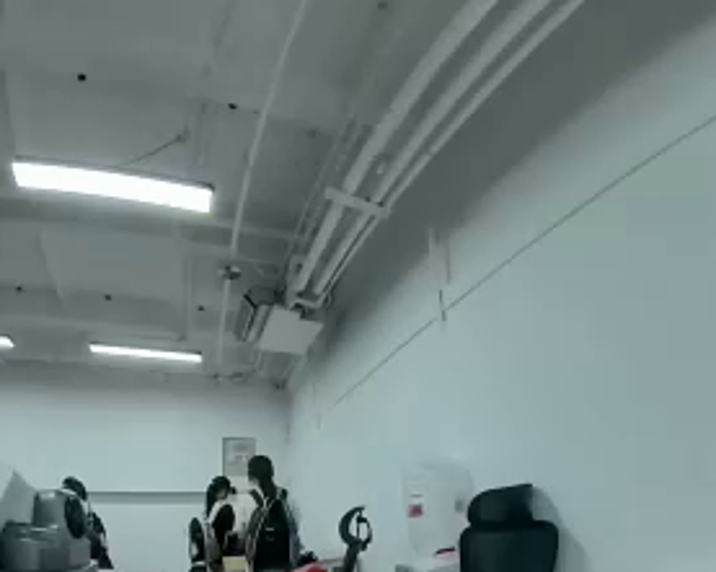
Comparing point (350, 71) with point (559, 570), the object at greater depth is point (350, 71).
The actual distance between point (489, 420) and point (629, 166) is close to 1.2 metres.
Comparing point (629, 166) and point (489, 420), the more distant object is point (489, 420).
distance from point (332, 304) to point (559, 570) is roughly 3.5 metres
Of point (324, 247) and point (515, 208), the one farther from the camera is point (324, 247).
The straight-line distance between point (350, 71) and point (324, 247) is 1.2 metres.
Along the camera's viewing axis, point (332, 304) is 4.3 metres out.
